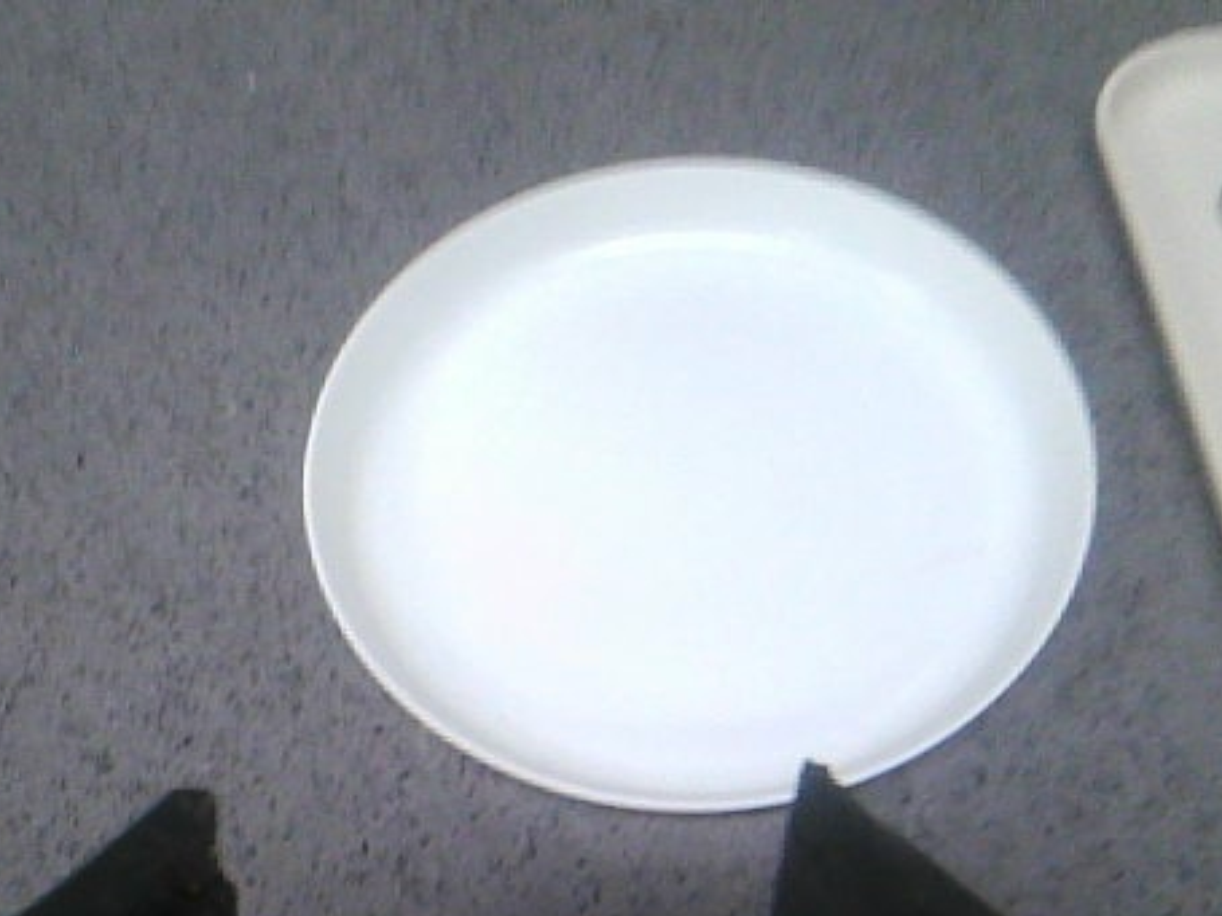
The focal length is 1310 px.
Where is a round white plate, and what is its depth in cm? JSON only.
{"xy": [705, 458], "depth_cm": 33.2}
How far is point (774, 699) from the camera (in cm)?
29.9
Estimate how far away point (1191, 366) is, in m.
0.316
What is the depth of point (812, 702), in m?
0.297
